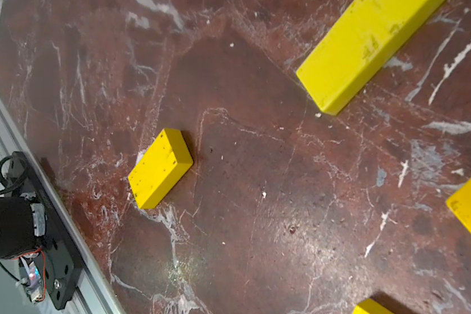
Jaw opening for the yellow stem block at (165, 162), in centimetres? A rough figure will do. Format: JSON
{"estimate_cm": 3}
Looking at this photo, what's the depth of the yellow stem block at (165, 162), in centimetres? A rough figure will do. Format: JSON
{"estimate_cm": 28}
